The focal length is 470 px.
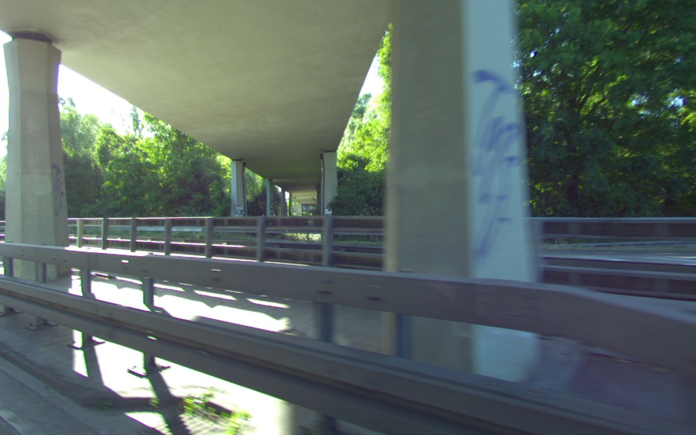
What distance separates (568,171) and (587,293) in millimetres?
24452

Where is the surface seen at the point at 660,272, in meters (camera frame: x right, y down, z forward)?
(2.64, 0.45, 4.25)

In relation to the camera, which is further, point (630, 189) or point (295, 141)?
point (295, 141)

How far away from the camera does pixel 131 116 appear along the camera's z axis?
208ft

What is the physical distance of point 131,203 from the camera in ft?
130

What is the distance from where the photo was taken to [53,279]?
895 centimetres

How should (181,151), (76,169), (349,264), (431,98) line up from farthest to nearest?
(76,169), (181,151), (349,264), (431,98)

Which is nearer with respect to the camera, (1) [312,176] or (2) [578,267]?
(2) [578,267]

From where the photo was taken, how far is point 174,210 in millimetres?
37906

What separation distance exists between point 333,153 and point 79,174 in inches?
1340

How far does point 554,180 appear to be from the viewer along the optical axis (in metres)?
24.8

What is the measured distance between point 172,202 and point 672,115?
113 ft

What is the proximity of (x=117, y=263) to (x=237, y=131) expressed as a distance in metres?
12.4

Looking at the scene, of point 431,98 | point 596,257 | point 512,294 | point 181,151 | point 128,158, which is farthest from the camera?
point 181,151

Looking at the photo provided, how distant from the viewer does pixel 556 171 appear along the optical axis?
22502mm

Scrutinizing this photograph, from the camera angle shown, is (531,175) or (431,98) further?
(531,175)

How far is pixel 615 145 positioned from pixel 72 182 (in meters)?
50.6

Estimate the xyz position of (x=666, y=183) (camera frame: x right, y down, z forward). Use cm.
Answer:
(1430, -151, 2256)

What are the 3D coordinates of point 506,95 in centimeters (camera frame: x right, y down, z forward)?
(114, -86, 350)

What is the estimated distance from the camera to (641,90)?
18.8 metres

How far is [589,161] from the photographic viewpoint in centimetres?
2142

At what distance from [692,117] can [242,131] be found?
73.9 feet

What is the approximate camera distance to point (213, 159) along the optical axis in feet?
153
